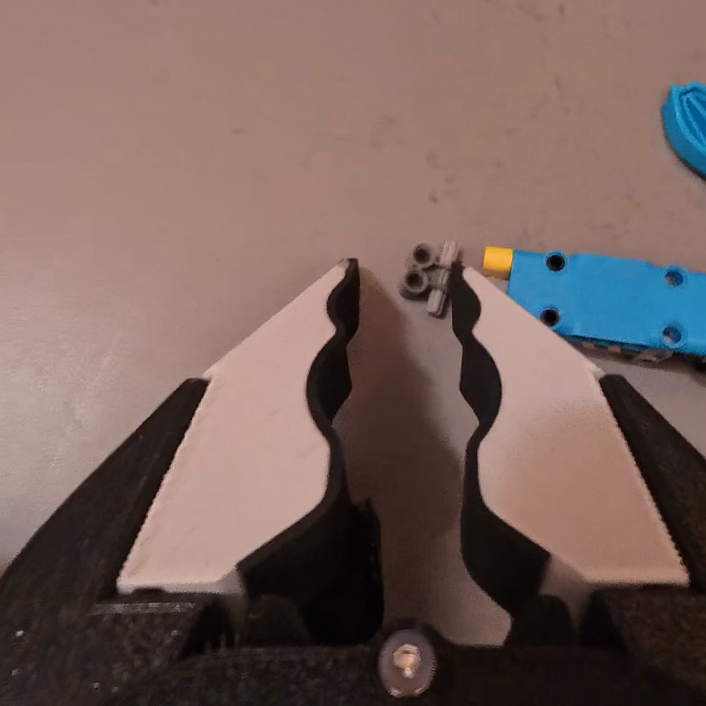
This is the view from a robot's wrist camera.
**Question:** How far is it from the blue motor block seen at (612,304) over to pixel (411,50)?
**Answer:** 4.3 inches

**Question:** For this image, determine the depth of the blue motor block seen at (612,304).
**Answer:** 5.4 inches

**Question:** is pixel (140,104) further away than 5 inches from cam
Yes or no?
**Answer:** yes

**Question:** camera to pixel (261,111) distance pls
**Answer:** 6.5 inches

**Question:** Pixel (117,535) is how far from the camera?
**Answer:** 2.9 inches

